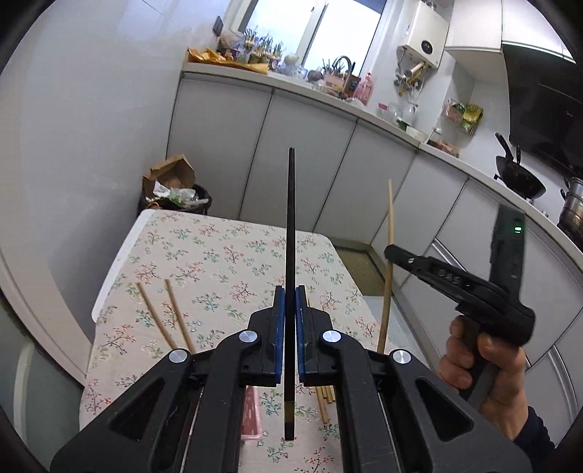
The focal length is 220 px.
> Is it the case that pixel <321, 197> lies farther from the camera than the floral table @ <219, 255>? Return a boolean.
true
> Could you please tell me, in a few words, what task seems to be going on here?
Handling or sorting thin sticks
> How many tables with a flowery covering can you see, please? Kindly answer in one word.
One
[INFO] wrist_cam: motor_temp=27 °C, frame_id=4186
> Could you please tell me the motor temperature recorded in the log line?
27 °C
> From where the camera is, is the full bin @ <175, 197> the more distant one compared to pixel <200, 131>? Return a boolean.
false
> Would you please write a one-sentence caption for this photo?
Dark grippers work above a floral-patterned table in a kitchen.
